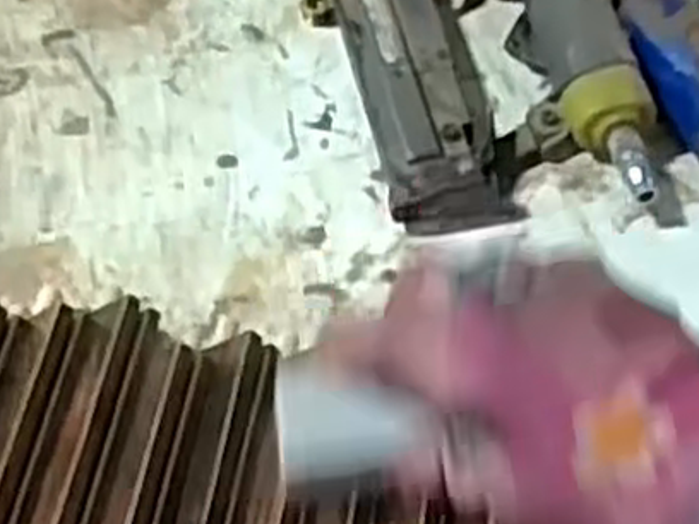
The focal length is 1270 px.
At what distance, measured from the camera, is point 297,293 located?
508mm

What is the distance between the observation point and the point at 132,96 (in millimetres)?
566

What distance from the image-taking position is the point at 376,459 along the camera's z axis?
37.8 centimetres

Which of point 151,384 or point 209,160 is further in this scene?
point 209,160

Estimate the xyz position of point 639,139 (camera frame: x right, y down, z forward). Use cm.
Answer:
(12.0, -5.1, 51.9)

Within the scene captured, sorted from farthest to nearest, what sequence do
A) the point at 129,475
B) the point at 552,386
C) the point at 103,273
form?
the point at 103,273 > the point at 129,475 > the point at 552,386

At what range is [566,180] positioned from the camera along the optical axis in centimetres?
54.2

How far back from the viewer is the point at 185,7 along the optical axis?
59.7 cm

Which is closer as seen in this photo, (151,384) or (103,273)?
(151,384)

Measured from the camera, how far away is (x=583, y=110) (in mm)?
534

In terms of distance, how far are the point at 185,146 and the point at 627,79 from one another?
0.189m

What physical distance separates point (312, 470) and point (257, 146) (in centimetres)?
20.8

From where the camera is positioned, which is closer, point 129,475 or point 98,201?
point 129,475

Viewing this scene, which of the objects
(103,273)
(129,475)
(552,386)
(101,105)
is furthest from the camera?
(101,105)

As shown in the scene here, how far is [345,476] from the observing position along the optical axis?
0.379m

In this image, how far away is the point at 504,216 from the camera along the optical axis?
529 millimetres

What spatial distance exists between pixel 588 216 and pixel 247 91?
0.160 m

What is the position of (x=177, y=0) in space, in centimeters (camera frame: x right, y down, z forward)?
(-7.8, -11.9, 60.1)

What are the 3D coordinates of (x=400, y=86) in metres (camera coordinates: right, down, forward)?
(0.022, -0.073, 0.536)

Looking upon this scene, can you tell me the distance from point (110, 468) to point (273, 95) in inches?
8.59

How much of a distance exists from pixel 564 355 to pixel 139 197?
25.6 cm

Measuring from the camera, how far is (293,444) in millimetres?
382

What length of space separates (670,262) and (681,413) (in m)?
0.211
